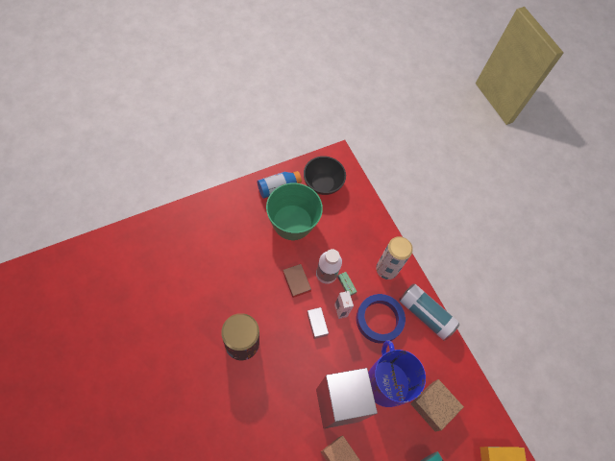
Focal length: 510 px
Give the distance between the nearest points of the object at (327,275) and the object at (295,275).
Approx. 2.5 cm.
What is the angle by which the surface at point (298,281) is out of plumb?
Approx. 90 deg.
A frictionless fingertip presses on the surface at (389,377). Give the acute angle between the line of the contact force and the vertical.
Approx. 0 deg.
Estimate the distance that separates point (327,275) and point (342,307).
Approx. 8.4 cm.
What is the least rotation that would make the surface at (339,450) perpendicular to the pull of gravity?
Approx. 0 deg.
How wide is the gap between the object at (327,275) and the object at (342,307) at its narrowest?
Approx. 5.1 cm.
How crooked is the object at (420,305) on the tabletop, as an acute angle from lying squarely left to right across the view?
Approx. 44 deg.
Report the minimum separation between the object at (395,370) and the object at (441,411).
Approx. 1.3 cm.
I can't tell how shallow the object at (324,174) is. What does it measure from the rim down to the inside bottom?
Approx. 4.0 cm.
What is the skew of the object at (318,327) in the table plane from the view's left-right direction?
Approx. 75 deg.
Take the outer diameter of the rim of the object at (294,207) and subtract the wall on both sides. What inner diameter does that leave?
Approx. 12.2 cm.
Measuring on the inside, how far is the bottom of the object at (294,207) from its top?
Approx. 7.7 cm.
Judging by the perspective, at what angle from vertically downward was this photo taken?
Approx. 25 deg.
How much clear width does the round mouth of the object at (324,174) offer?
Approx. 9.8 cm.
